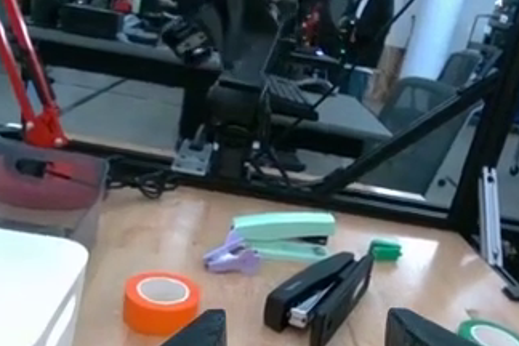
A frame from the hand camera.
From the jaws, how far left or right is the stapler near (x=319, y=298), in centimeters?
right: 4.6

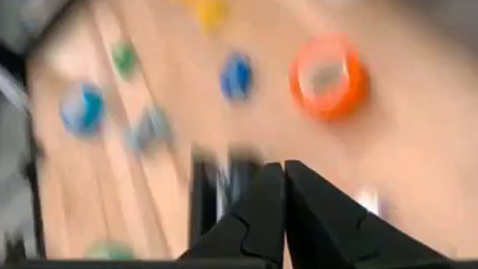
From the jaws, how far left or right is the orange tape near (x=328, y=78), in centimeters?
right: 6.2

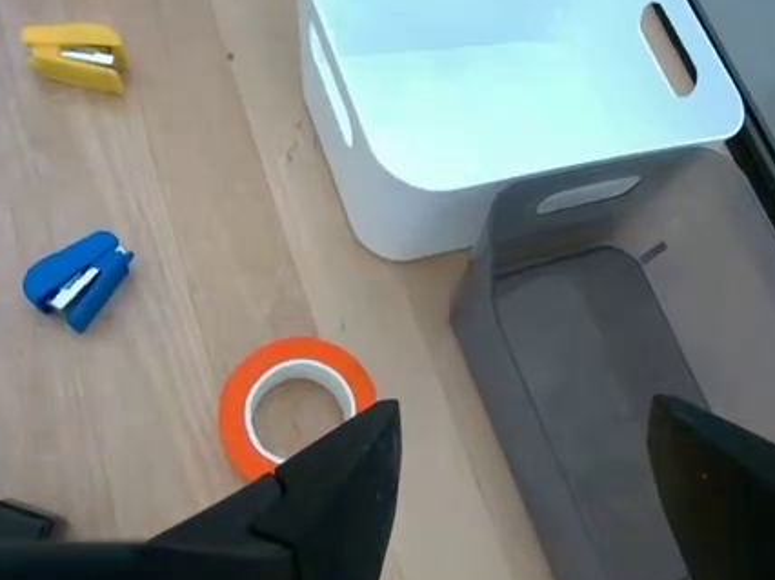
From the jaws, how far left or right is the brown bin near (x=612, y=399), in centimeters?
right: 6.5

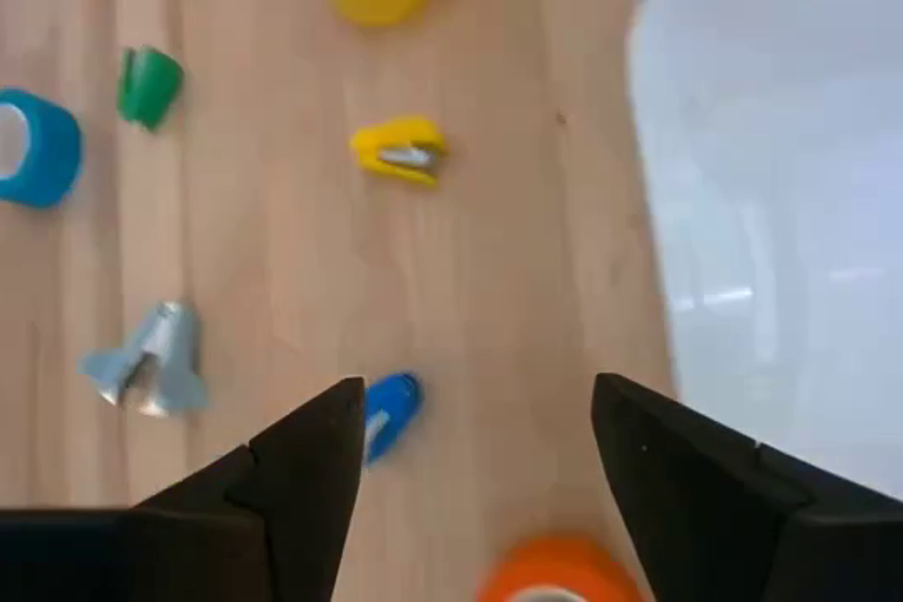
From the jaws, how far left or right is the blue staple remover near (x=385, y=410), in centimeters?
left: 2.6

